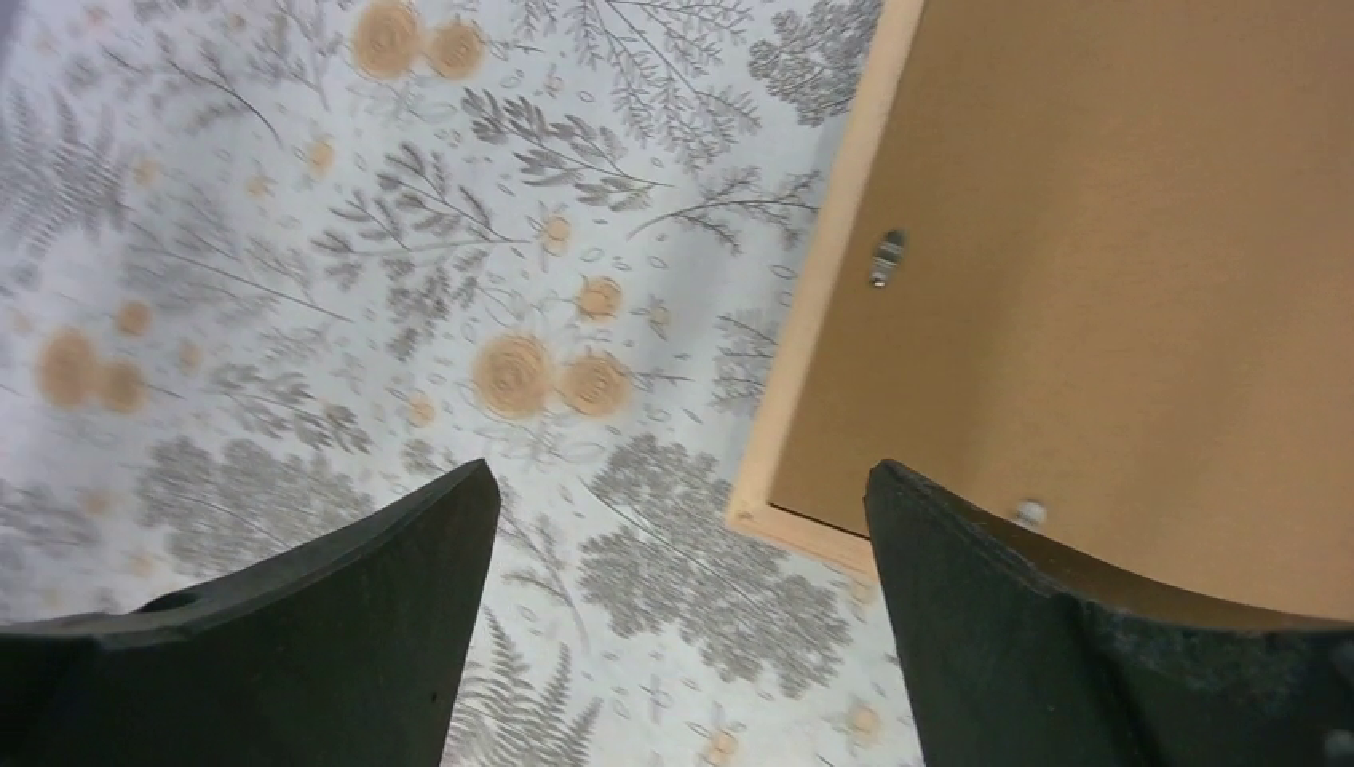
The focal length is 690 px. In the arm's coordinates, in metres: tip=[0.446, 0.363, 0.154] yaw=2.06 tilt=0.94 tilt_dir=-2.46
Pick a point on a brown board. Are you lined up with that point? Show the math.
Brown board: pixel (1092, 360)
Spot straight below the gripper: (769, 448)
Gap right in the image: about 0.123 m
Gap up in the image: about 0.033 m
Image right, in the arm's axes = (cos(yaw), sin(yaw)) = (cos(2.06), sin(2.06)) = (-0.470, 0.883)
Image up, in the arm's axes = (-sin(yaw), cos(yaw)) = (-0.883, -0.470)
Move = gap right * image right + gap up * image up = 0.123 * (-0.470, 0.883) + 0.033 * (-0.883, -0.470) = (-0.087, 0.093) m
New position = tip + move = (0.446, 0.363) + (-0.087, 0.093) = (0.359, 0.456) m
Length of the move = sqrt((-0.087)^2 + 0.093^2) = 0.127 m
Lined up (within 0.02 m)? 0.127 >= 0.02, so no
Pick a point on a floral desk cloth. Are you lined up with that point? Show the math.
Floral desk cloth: pixel (401, 240)
Spot straight below the gripper: (769, 448)
Gap right in the image: about -0.180 m
Gap up in the image: about 0.100 m
Image right, in the arm's axes = (cos(yaw), sin(yaw)) = (cos(2.06), sin(2.06)) = (-0.470, 0.883)
Image up, in the arm's axes = (-sin(yaw), cos(yaw)) = (-0.883, -0.470)
Move = gap right * image right + gap up * image up = -0.180 * (-0.470, 0.883) + 0.100 * (-0.883, -0.470) = (-0.004, -0.206) m
New position = tip + move = (0.446, 0.363) + (-0.004, -0.206) = (0.442, 0.157) m
Length of the move = sqrt((-0.004)^2 + (-0.206)^2) = 0.206 m
Lined up (within 0.02 m)? 0.206 >= 0.02, so no
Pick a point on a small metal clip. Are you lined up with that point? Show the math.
Small metal clip: pixel (894, 240)
Spot straight below the gripper: (769, 448)
Gap right in the image: about 0.050 m
Gap up in the image: about 0.081 m
Image right, in the arm's axes = (cos(yaw), sin(yaw)) = (cos(2.06), sin(2.06)) = (-0.470, 0.883)
Image up, in the arm's axes = (-sin(yaw), cos(yaw)) = (-0.883, -0.470)
Move = gap right * image right + gap up * image up = 0.050 * (-0.470, 0.883) + 0.081 * (-0.883, -0.470) = (-0.095, 0.006) m
New position = tip + move = (0.446, 0.363) + (-0.095, 0.006) = (0.351, 0.369) m
Length of the move = sqrt((-0.095)^2 + 0.006^2) = 0.095 m
Lined up (within 0.02 m)? 0.095 >= 0.02, so no
